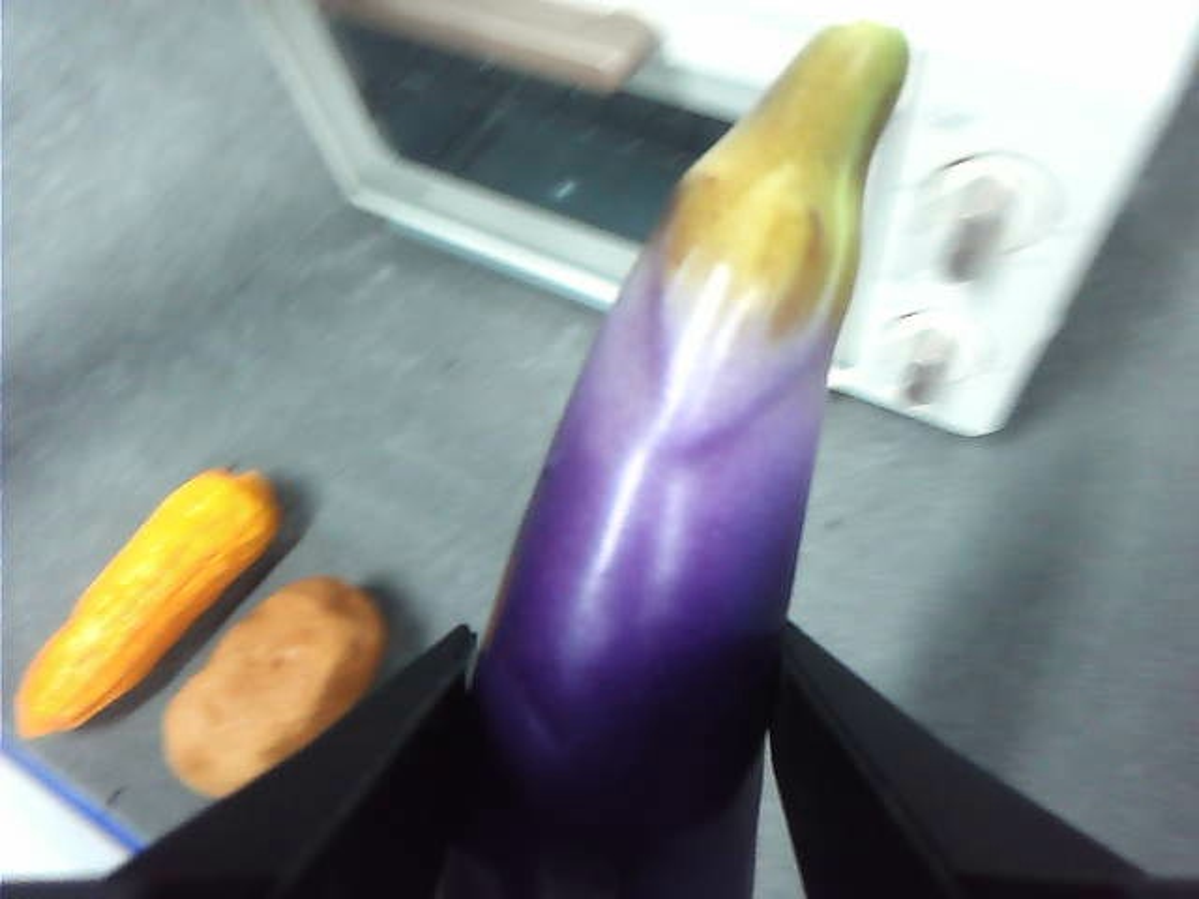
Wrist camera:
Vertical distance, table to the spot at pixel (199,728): 0.050 m
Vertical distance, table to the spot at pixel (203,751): 0.047 m
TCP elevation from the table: 0.240 m
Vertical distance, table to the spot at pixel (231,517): 0.034 m
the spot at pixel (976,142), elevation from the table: 0.177 m
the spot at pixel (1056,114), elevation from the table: 0.193 m
